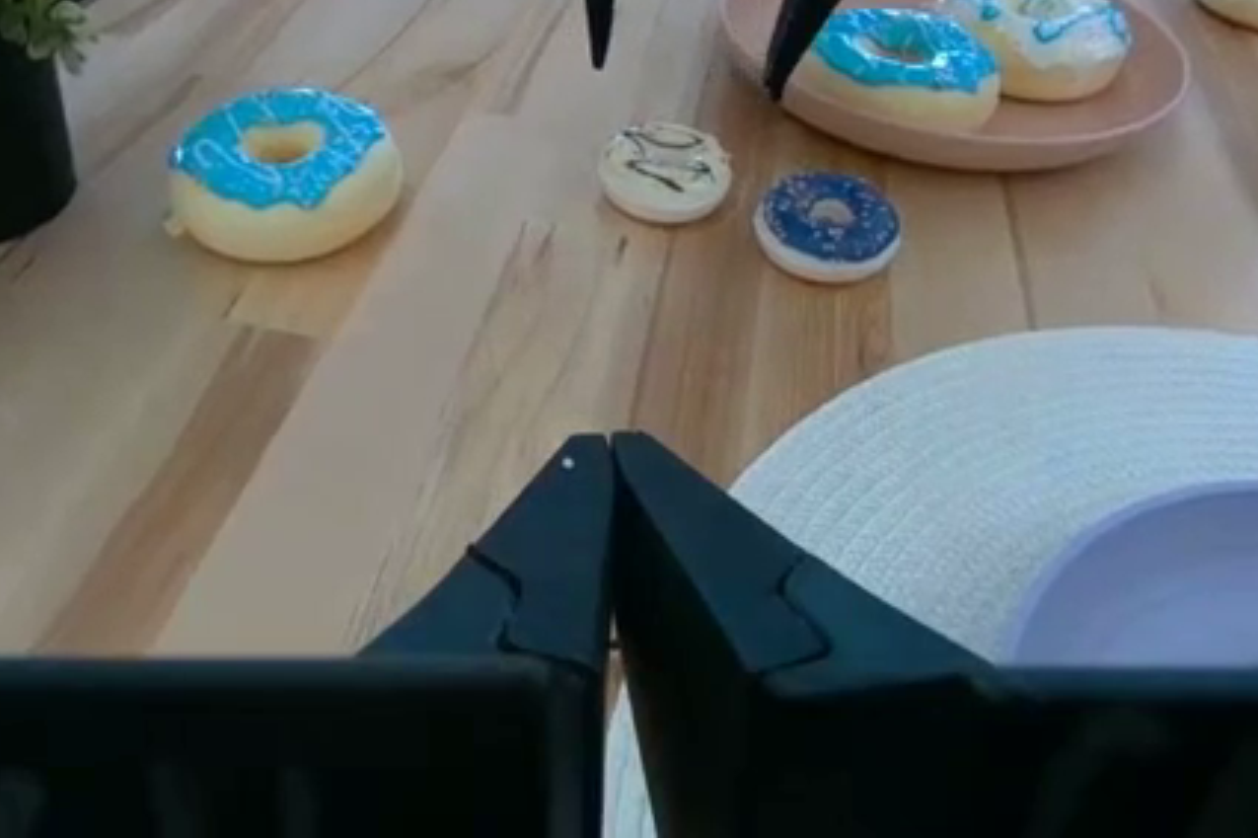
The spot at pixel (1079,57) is 28mm above the tabletop.
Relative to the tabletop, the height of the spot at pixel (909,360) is 0mm.
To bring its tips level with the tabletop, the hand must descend 122mm.
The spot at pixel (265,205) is 25mm above the tabletop.
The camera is 210mm above the tabletop.
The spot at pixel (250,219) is 21mm above the tabletop.
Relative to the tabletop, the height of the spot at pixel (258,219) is 21mm.
